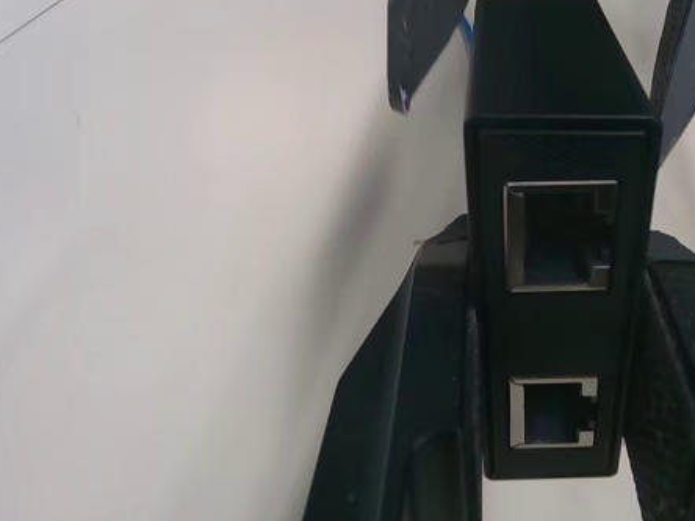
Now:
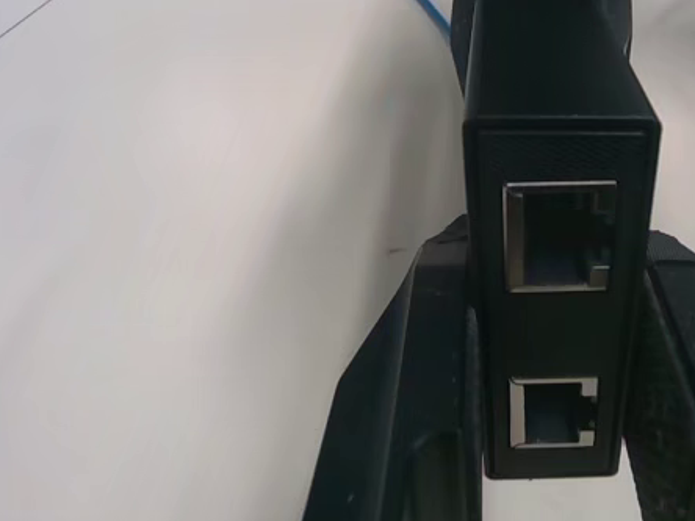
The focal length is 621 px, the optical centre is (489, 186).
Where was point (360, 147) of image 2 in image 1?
[387, 143]
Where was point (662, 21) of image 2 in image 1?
hidden
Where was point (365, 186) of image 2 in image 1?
[391, 181]
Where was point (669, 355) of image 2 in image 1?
on the gripper
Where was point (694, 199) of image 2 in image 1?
out of view
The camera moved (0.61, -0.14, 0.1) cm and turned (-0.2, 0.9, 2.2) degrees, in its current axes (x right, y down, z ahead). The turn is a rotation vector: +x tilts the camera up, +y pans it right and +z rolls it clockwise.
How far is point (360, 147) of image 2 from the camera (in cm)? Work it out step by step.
In image 1: (387, 143)
Lens distortion: small
With the camera's turn undone = (387, 143) rotated by (0.2, -0.9, -2.2) degrees = (375, 145)
Disparity in x = 375 - 360 = 15 px
Pixels from centre = 375 - 489 = -114 px
Depth = (focal length * move right - pixels from centre * move ahead) / disparity = (621 * 0.61 - (-114) * 0.1) / 15 = (378.81 - (-11.4)) / 15 = 390.21 / 15 = 26.0 cm
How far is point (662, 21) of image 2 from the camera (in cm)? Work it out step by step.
In image 1: hidden, so can't triangulate
Estimated depth ~ 35.3 cm
